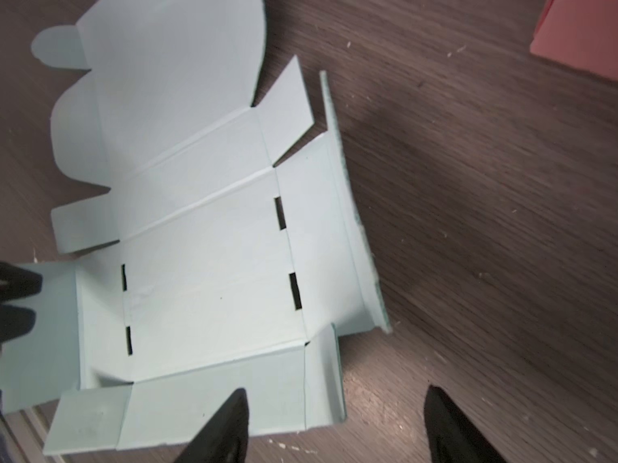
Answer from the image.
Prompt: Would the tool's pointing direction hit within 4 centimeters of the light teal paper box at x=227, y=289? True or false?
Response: False.

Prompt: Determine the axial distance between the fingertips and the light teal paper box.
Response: 8.4 centimeters.

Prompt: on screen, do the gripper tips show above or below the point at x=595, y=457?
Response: Above.

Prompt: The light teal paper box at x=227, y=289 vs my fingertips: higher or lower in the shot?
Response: Higher.

